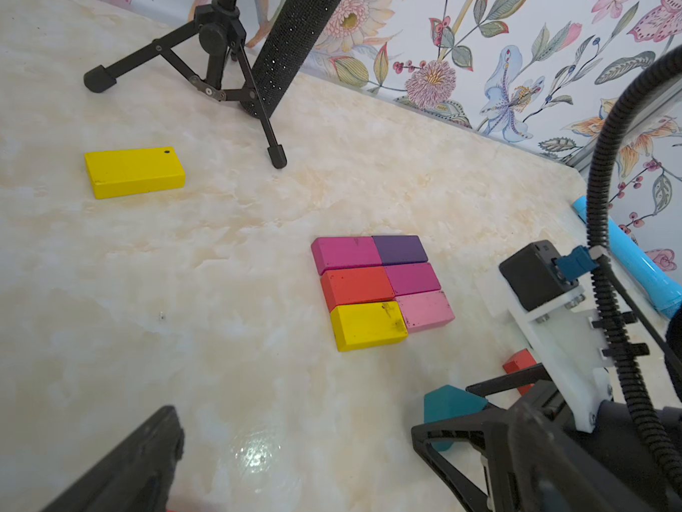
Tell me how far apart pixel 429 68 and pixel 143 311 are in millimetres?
517

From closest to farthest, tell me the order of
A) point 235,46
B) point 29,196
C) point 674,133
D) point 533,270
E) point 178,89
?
point 533,270 < point 29,196 < point 235,46 < point 178,89 < point 674,133

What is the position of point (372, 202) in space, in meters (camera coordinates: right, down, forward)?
(0.035, -0.056, 0.373)

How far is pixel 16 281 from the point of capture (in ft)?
0.653

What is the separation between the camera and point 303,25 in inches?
11.32

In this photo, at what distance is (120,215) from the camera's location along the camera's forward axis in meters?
0.244

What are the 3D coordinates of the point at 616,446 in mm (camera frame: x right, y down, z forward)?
(133, 86, 166)

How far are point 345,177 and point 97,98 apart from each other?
0.768 ft

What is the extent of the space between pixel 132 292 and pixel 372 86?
0.462 m

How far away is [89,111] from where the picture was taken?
27.5 cm

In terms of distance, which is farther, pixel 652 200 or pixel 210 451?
pixel 652 200

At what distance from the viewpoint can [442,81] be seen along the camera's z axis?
0.551m

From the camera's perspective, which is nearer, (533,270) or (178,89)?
(533,270)

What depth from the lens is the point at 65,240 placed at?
22.0 cm

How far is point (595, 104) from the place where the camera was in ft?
2.146

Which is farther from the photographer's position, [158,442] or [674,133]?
[674,133]

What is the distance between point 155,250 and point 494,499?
247mm

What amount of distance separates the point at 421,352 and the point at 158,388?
200mm

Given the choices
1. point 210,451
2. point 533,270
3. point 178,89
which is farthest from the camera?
point 178,89

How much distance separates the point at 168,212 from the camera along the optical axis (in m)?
0.261

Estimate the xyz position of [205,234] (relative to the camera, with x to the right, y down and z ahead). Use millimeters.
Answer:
(-106, -16, 265)

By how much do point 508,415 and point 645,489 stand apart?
0.188ft

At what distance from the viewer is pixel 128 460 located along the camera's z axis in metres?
0.078
